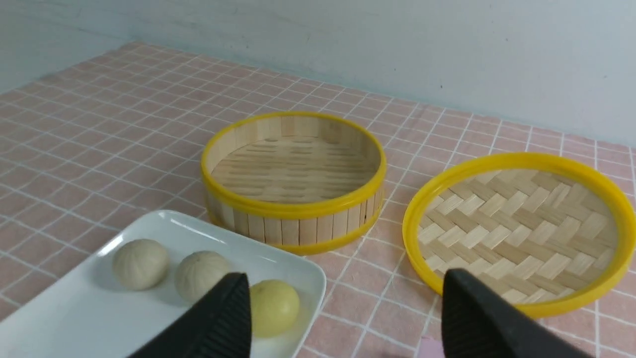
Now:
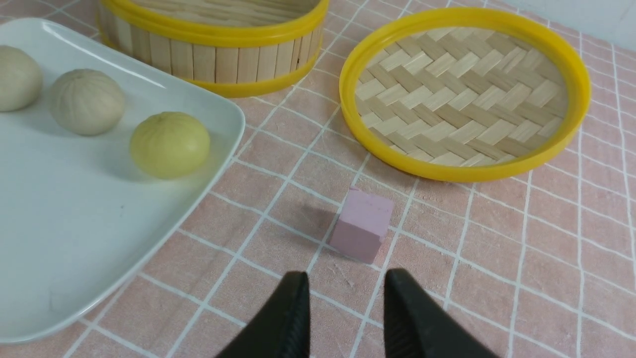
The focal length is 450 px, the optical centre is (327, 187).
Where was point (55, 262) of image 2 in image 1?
out of view
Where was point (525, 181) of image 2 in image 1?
[593, 309]
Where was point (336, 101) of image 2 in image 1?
[401, 247]
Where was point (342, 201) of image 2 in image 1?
[417, 345]
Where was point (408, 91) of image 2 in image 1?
[466, 232]
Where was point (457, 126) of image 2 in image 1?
[516, 262]
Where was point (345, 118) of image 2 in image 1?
[411, 262]
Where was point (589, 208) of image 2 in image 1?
out of view
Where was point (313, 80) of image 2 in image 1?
[379, 229]
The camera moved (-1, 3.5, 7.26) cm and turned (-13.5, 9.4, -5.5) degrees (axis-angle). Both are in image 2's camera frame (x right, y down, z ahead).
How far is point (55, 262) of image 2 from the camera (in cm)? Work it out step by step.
Same point in image 1: out of view, so can't triangulate
Depth ≈ 27.8 cm
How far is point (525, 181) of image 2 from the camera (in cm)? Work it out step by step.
Same point in image 1: (593, 309)
Lens distortion: small
Corrected for the turn = (593, 309) rotated by (13.5, -9.4, 5.5) degrees = (487, 214)
Parallax in x = 487 − 525 = -38 px
Pixels from centre = 487 − 327 = 160 px
Depth = (focal length × move right − pixels from centre × move ahead) ÷ parallax = (450 × (-1) − 160 × 7.26) ÷ (-38) = (-450 − 1161.6) ÷ (-38) = -1611.6 ÷ (-38) = 42.4 cm
